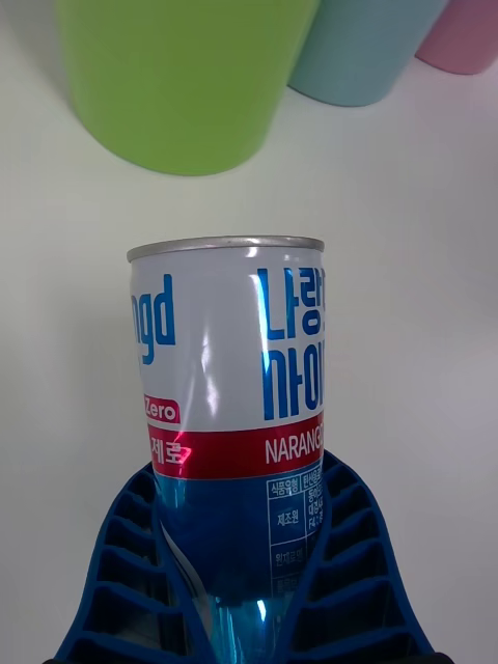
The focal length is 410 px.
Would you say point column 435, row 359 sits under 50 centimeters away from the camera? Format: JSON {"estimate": true}
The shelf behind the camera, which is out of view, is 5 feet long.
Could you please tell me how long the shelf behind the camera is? The shelf behind the camera is 5 feet long.
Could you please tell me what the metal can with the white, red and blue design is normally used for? Holding a drink
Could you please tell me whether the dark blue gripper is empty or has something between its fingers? The gripper has a can between its fingers.
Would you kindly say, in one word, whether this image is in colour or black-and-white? Colour
